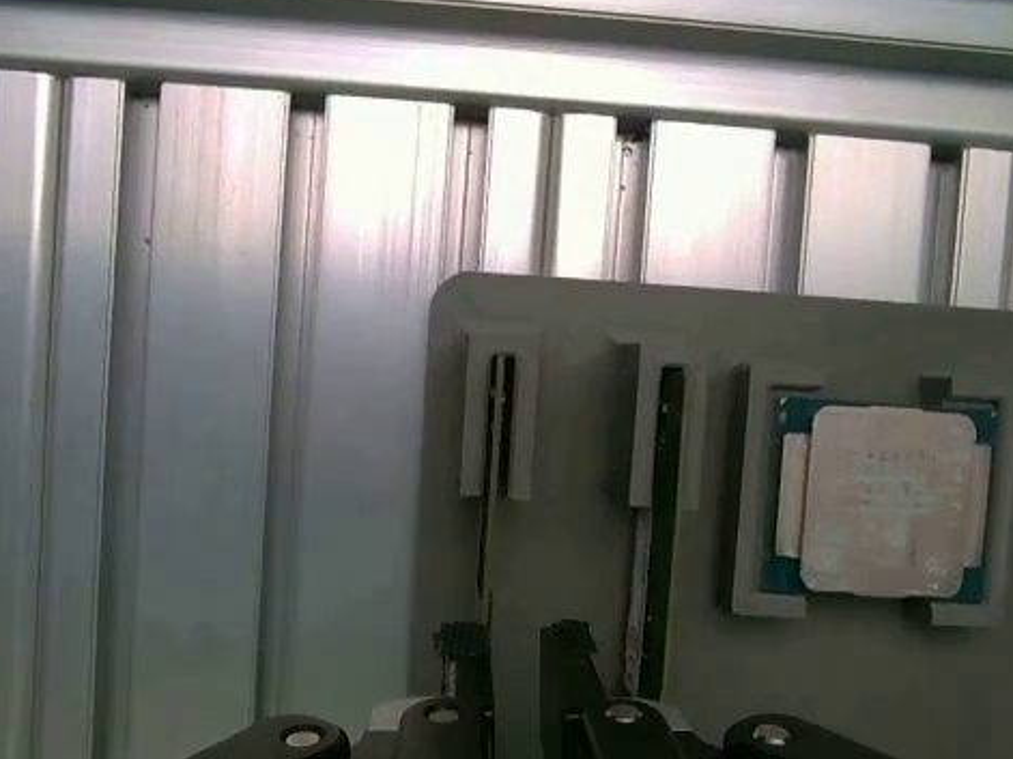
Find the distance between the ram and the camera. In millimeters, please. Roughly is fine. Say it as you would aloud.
One hundred eighty-six millimetres
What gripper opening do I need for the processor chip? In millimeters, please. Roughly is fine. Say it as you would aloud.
Thirty-nine millimetres
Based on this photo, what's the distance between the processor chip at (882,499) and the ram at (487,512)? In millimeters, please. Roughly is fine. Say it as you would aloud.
Ninety millimetres
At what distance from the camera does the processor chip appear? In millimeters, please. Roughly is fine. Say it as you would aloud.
One hundred ninety-one millimetres
